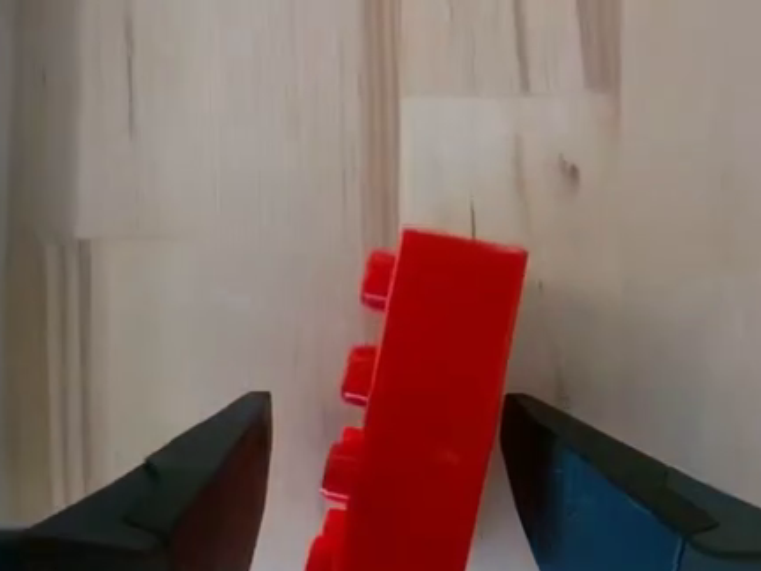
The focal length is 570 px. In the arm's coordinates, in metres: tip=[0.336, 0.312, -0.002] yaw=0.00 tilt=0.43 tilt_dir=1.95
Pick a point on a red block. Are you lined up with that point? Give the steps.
Red block: at (432, 406)
Spot straight below the gripper: (397, 422)
Error right in the image: about 0.007 m
Error up in the image: about 0.006 m
Image right, in the arm's axes = (cos(yaw), sin(yaw)) = (cos(0.00), sin(0.00)) = (1.000, 0.000)
Image up, in the arm's axes = (-sin(yaw), cos(yaw)) = (0.000, 1.000)
Move = error right * image right + error up * image up = 0.007 * (1.000, 0.000) + 0.006 * (0.000, 1.000) = (0.007, 0.006) m
Goal = tip + move = (0.336, 0.312) + (0.007, 0.006) = (0.343, 0.318) m
Distance to move = sqrt(0.007^2 + 0.006^2) = 0.009 m
Lined up (within 0.02 m)? 0.009 < 0.02, so yes
